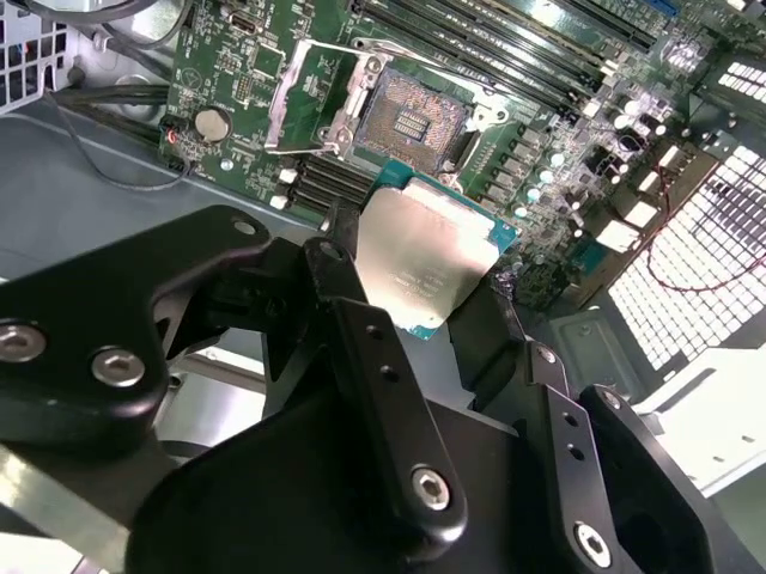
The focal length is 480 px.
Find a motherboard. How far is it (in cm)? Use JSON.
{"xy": [238, 49], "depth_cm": 27.2}
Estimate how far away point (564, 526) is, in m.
0.067
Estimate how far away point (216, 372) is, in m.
0.213
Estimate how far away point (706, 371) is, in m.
0.225
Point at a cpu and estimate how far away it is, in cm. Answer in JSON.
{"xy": [426, 257], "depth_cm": 14.3}
